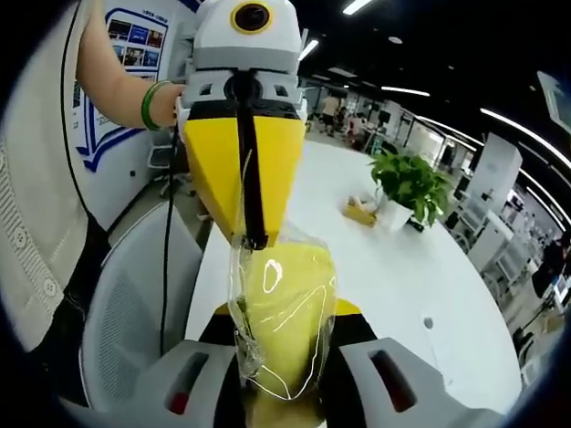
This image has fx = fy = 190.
Tell me how far into the scene the potted plant seen at x=412, y=183 sits, measured from the camera. 56.0 cm
Now determine: the yellow silicone block seen at x=288, y=339 or pixel x=355, y=198, which is farther from the camera? pixel x=355, y=198
From where this photo was taken, how far away is the long white table seen at x=405, y=279? 49.7 cm
How far from the potted plant seen at x=412, y=183 is the yellow silicone block seen at x=288, y=339? 67.9 cm
How far is the long white table seen at x=405, y=279 away from pixel x=381, y=234? 22.5 cm
distance camera pixel x=423, y=195 55.6 cm
